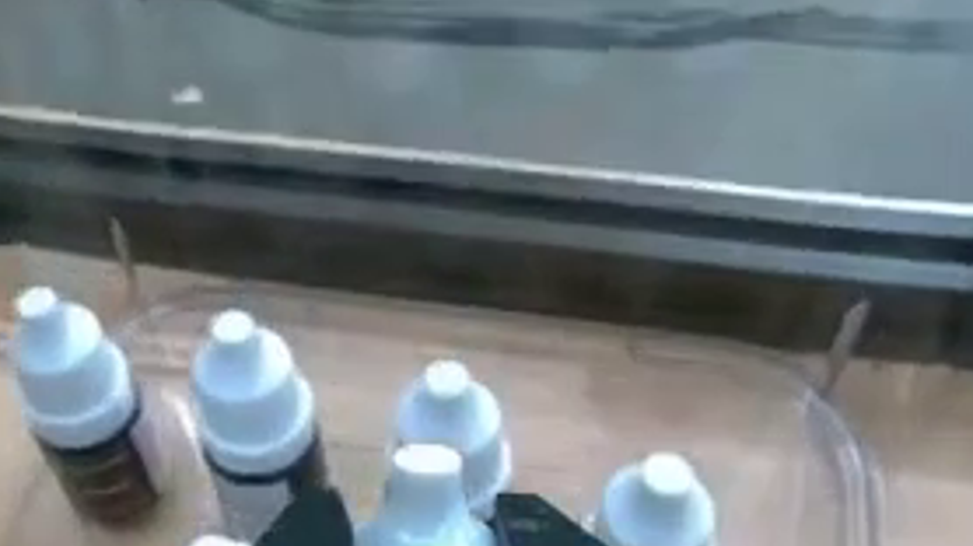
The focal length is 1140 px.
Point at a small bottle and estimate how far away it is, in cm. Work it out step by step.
Position in the image: (250, 393)
Opposite edges: (202, 433), (312, 413)
Apparent size = √((312 − 202)² + (433 − 413)²) = 112 px
Physical size ≈ 1.7 cm
Depth = focal length × physical size ÷ apparent size = 1140 × 1.7 ÷ 112 = 17.3 cm
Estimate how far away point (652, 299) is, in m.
0.212
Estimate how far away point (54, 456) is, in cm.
18.3
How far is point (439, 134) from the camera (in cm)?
25.2
